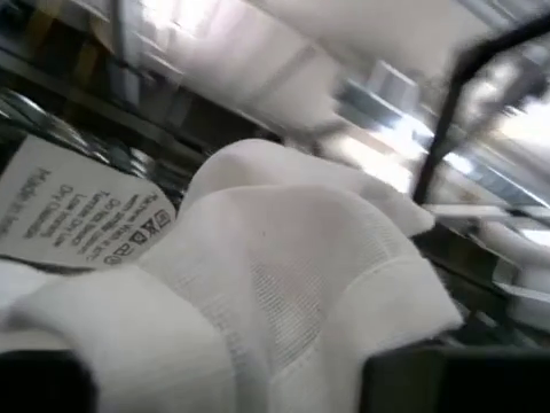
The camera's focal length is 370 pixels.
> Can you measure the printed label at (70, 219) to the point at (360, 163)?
423 centimetres
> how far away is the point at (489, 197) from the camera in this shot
334 centimetres
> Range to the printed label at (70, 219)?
22 centimetres
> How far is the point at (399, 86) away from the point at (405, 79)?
8 centimetres
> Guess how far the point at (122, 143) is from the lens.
413 centimetres
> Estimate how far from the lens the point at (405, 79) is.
293 centimetres
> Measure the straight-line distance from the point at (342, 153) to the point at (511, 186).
170 centimetres
